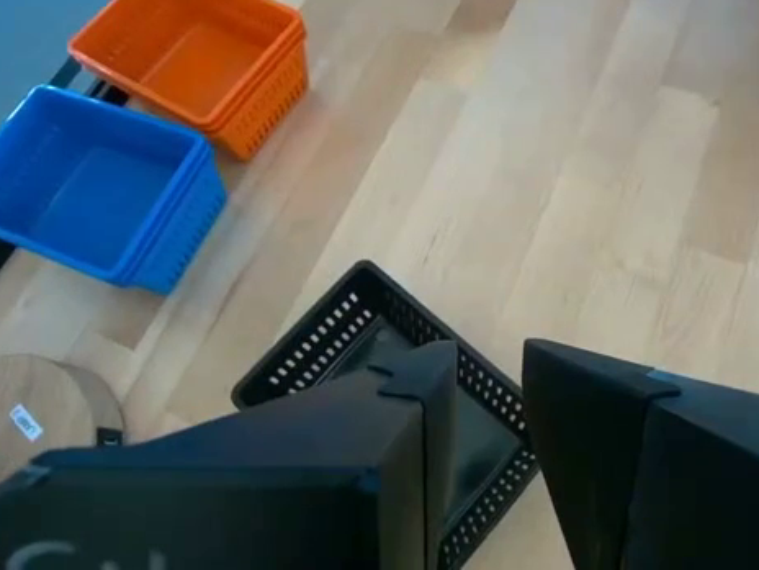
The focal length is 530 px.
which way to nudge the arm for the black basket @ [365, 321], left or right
Left.
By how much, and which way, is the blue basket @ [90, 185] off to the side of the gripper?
0.286 m left.
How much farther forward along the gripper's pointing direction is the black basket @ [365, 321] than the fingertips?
~0.228 m.
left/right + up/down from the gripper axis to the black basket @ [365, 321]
0.059 m left and 0.092 m down.
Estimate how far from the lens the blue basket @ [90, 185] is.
~0.416 m.
